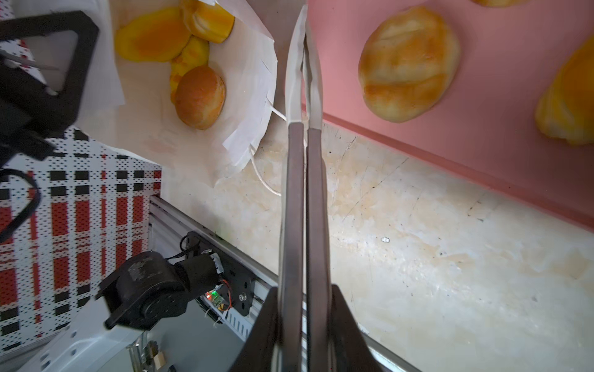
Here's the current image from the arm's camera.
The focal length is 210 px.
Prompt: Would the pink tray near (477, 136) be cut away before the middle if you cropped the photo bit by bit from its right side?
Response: yes

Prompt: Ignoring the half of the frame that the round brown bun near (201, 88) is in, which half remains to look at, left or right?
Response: right

